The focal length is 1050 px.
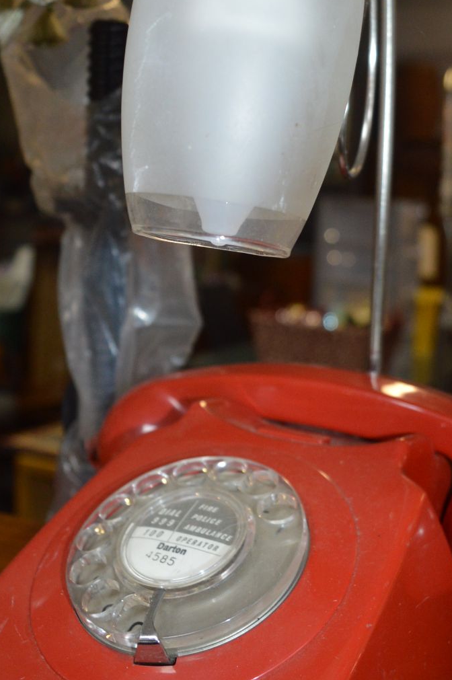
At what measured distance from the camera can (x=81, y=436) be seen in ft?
3.15

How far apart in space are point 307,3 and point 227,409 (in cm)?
39

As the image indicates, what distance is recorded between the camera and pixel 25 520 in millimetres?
949

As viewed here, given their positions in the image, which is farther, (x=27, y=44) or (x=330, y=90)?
(x=27, y=44)

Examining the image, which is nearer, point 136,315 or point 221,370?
point 221,370

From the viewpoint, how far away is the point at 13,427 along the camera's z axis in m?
4.02

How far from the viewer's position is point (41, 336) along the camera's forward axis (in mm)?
4476

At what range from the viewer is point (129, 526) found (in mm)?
648

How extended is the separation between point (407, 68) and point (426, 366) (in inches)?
120

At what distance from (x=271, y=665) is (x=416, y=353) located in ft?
8.84

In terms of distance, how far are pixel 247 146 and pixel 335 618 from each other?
0.26 metres

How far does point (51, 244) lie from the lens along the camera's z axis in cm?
479

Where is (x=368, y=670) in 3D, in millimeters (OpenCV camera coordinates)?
(71, 163, 533)

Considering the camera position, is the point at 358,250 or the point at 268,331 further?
the point at 358,250

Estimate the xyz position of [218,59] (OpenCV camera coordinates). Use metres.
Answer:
(0.00, -0.11, 0.42)

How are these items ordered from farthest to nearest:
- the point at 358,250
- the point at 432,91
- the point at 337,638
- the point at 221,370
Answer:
the point at 432,91, the point at 358,250, the point at 221,370, the point at 337,638

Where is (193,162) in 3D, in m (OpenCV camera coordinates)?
(-0.01, -0.07, 0.43)

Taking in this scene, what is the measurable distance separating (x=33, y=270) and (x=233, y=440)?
376 cm

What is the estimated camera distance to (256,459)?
69 centimetres

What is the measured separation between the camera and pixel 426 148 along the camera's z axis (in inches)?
224

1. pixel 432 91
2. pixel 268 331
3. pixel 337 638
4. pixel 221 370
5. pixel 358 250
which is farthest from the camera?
pixel 432 91

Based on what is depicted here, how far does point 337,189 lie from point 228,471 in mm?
5173

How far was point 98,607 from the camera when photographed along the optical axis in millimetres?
597
